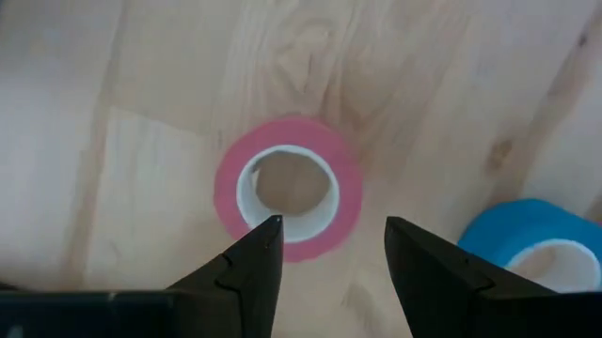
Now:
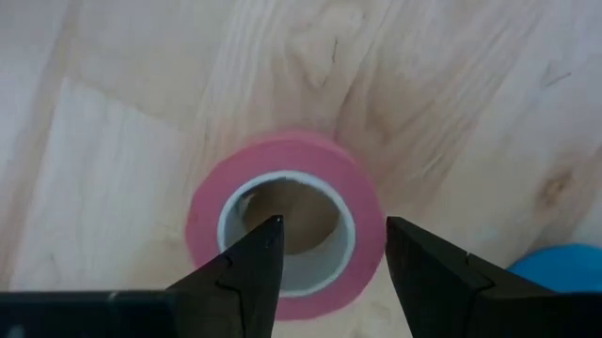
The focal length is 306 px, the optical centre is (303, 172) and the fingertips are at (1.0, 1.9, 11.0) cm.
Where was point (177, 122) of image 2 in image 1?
[197, 129]
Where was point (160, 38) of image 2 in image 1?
[180, 68]
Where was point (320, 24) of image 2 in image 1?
[297, 45]
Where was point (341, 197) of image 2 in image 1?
[327, 164]
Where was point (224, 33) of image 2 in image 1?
[226, 60]
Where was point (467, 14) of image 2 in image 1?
[411, 24]
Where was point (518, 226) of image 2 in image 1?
[475, 187]
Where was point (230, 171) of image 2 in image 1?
[241, 154]
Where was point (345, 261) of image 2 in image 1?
[334, 212]
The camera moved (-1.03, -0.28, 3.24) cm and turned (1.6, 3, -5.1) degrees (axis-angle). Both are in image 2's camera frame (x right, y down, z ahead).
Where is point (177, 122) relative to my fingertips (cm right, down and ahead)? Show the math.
Same point in image 1: (197, 129)
Lens distortion: small
With the camera's turn undone = (197, 129) rotated by (-1.6, -3, 5.1) degrees = (183, 127)
Shift in x = 183 - 177 = 6 px, too small to triangulate
Depth: about 10.8 cm
Right of the camera = (x - centre x) * depth / focal length = (177 - 303) * 10.8 / 306 = -4.4 cm
Down from the camera = (y - centre y) * depth / focal length = (122 - 172) * 10.8 / 306 = -1.8 cm
Offset = (right, down, depth) - fingertips = (-4.4, -1.8, 10.8) - (1.0, 1.9, 11.0) = (-5.4, -3.7, -0.2) cm
Between the fingers? no
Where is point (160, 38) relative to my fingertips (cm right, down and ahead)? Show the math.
Same point in image 1: (180, 68)
Lens distortion: small
With the camera's turn undone = (180, 68) rotated by (-1.6, -3, 5.1) degrees = (172, 64)
Shift in y = 64 - 38 = 26 px
Pixels from centre = 64 - 172 = -108 px
Depth = (focal length * move down - pixels from centre * move ahead) / shift = (306 * (-0.28) - (-108) * 3.24) / 26 = (-85.68 - (-349.92)) / 26 = 264.24 / 26 = 10.2 cm
Right of the camera = (x - centre x) * depth / focal length = (160 - 303) * 10.2 / 306 = -4.8 cm
Down from the camera = (y - centre y) * depth / focal length = (38 - 172) * 10.2 / 306 = -4.5 cm
Offset = (right, down, depth) - fingertips = (-4.8, -4.5, 10.2) - (1.0, 1.9, 11.0) = (-5.8, -6.4, -0.8) cm
Between the fingers? no
